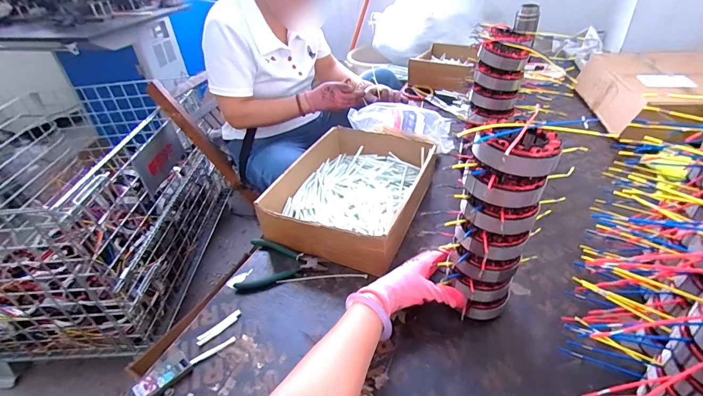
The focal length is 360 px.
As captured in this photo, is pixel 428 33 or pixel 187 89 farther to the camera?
pixel 428 33

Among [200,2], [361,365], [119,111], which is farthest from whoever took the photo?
[200,2]

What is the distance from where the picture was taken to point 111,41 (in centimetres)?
148.6

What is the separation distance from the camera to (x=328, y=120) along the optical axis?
3.969 feet

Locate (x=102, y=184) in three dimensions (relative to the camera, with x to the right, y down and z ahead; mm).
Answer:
(-596, -31, 869)

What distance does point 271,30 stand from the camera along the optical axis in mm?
959

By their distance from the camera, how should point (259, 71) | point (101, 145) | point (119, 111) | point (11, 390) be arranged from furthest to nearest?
point (101, 145) > point (119, 111) > point (11, 390) > point (259, 71)

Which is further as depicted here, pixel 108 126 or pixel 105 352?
pixel 108 126

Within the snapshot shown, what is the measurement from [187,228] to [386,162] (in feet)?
2.55

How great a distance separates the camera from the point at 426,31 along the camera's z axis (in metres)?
1.39

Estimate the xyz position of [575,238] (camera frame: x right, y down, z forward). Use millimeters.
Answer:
(389, 71, 629)

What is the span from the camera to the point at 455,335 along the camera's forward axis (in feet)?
1.65

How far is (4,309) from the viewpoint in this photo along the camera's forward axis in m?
0.93

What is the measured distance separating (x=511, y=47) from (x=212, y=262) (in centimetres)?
125.0

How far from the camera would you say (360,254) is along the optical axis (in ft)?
1.88

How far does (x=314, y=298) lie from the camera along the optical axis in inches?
21.83

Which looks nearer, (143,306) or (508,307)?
(508,307)

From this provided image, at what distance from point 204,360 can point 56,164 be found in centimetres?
142.8

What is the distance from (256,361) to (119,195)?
2.339ft

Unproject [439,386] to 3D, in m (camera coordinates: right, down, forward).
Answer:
(0.109, 0.233, 0.448)

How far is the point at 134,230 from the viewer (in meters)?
1.01

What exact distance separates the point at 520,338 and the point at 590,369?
82mm

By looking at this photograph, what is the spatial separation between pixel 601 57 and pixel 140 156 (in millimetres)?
1340
